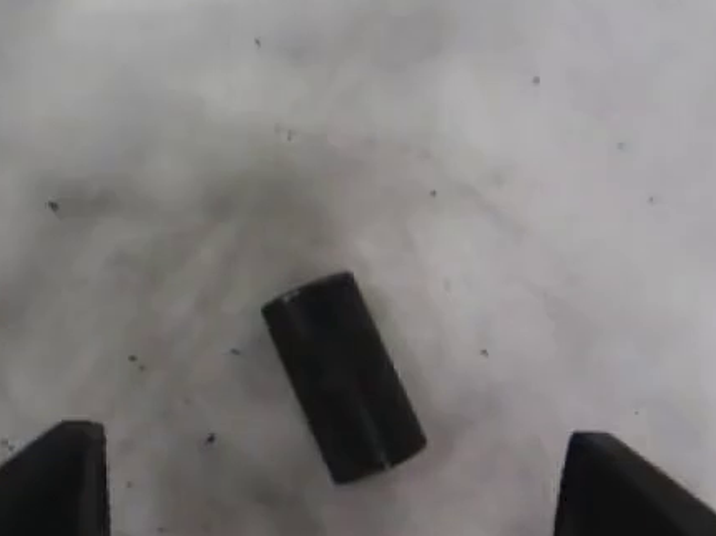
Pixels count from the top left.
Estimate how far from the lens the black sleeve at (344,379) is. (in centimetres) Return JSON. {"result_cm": 13.9}
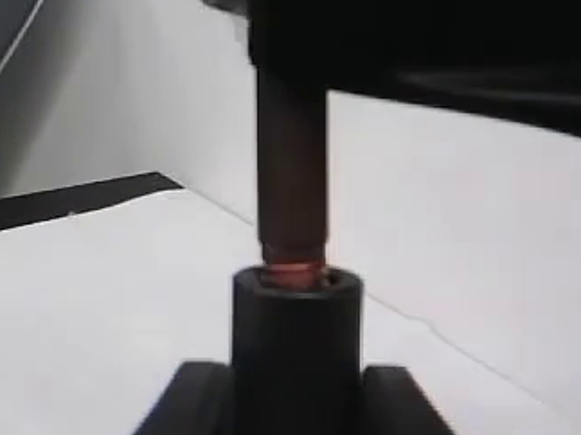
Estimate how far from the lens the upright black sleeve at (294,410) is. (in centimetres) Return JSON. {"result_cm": 10.9}
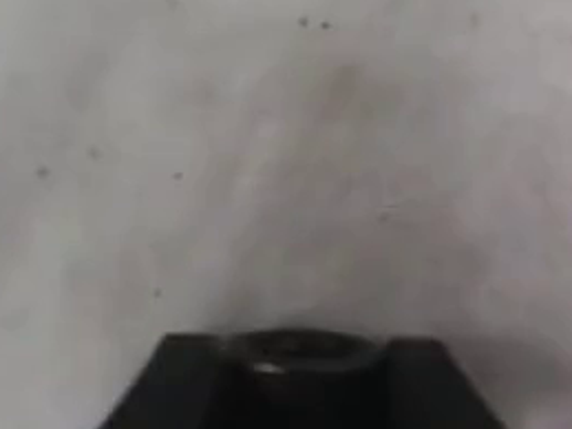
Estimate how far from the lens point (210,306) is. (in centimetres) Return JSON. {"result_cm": 12.6}
